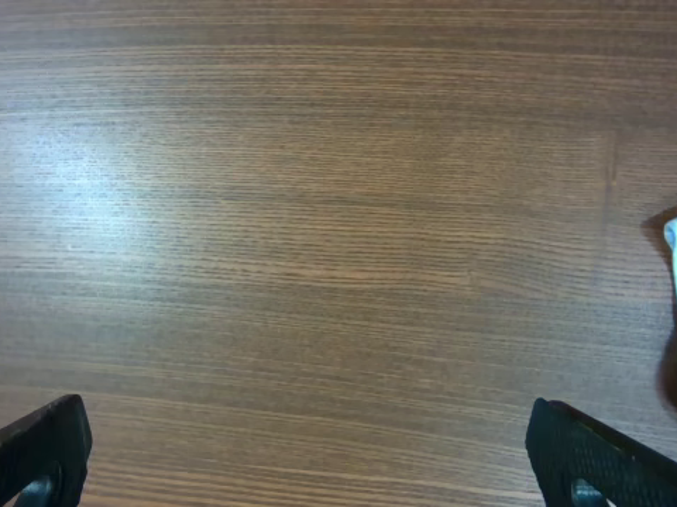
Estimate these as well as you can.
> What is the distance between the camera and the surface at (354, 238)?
Roughly 28.7 cm.
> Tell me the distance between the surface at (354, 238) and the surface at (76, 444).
Best guess: 21.3 cm.
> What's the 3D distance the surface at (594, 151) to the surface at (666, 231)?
Around 6.1 cm, point to point.
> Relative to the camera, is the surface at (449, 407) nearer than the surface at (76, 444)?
no
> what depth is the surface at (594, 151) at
27.7 cm or so.
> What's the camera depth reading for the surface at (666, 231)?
It's roughly 27.0 cm from the lens.
